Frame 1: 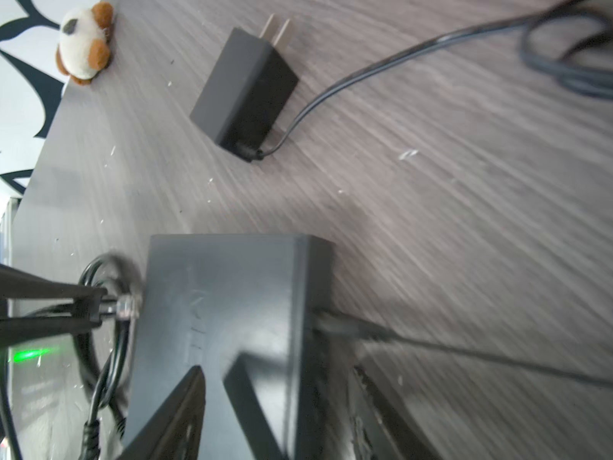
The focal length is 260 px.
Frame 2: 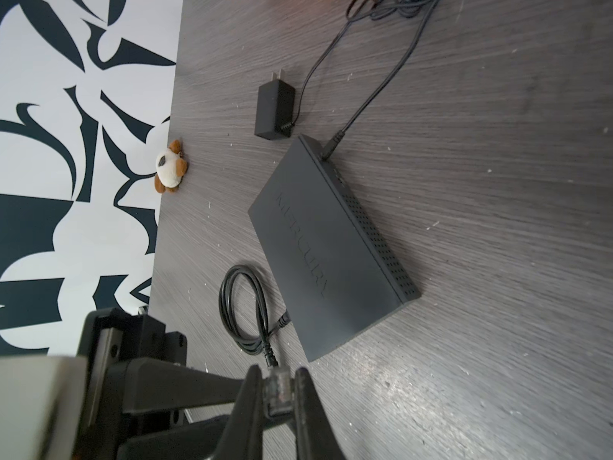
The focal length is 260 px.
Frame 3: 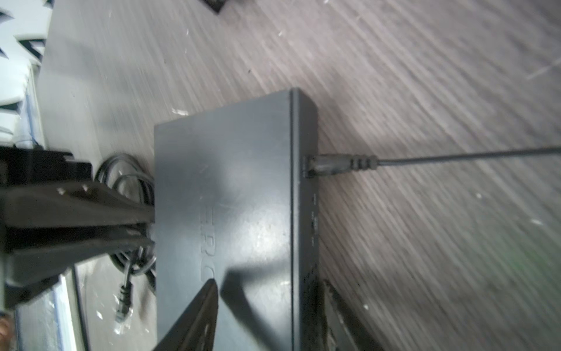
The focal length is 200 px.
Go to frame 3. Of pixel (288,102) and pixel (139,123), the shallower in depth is pixel (288,102).
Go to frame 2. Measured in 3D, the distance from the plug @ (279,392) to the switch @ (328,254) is 13.0 centimetres.
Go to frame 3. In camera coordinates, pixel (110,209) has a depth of 13.8 centimetres.
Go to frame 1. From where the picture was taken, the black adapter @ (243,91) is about 11.7 centimetres away.
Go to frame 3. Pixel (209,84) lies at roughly 14.0 centimetres from the camera.
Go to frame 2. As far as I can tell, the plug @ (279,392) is 8.5 centimetres from the camera.
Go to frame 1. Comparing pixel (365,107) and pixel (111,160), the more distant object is pixel (111,160).
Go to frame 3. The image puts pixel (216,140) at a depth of 9.7 centimetres.
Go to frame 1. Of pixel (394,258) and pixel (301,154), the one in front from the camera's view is pixel (394,258).
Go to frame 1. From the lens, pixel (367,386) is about 8.1 centimetres away.
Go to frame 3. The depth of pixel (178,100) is 16.0 centimetres.
